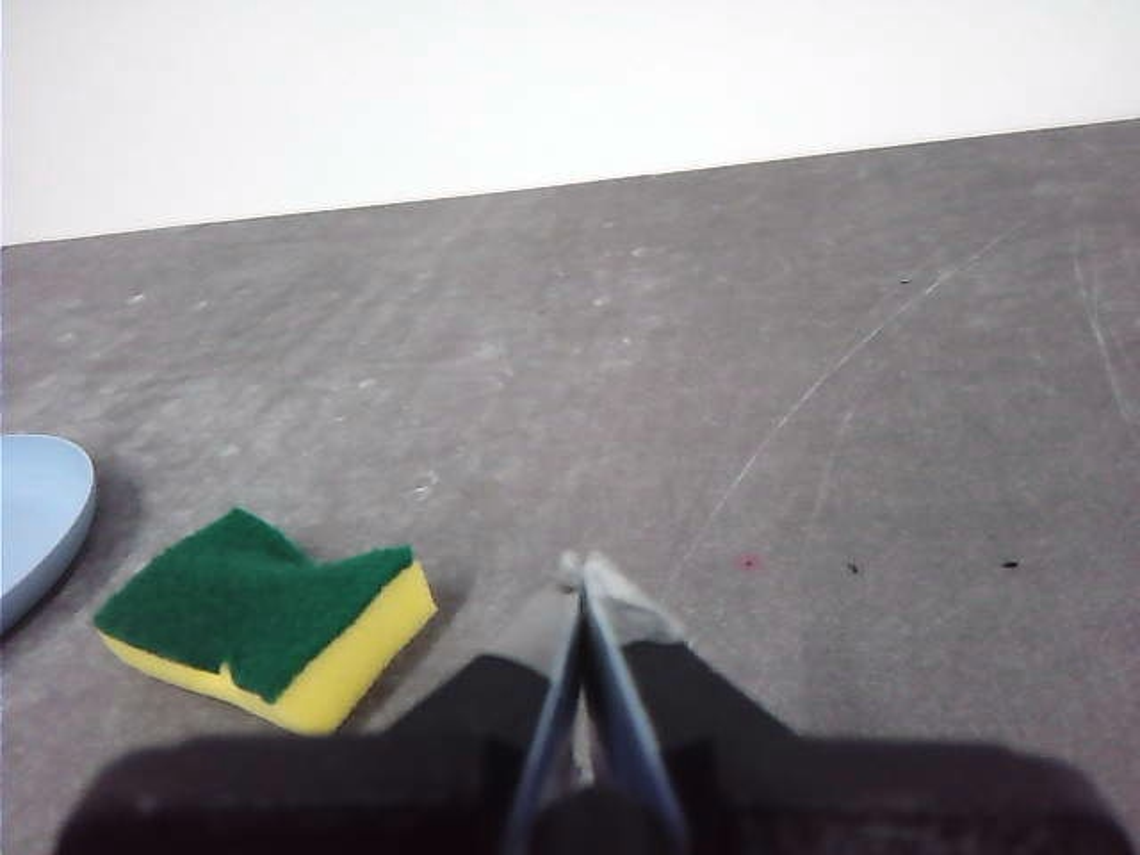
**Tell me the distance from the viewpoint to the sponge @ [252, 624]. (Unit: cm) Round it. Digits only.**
28

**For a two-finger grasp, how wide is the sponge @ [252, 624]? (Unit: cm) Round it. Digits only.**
6

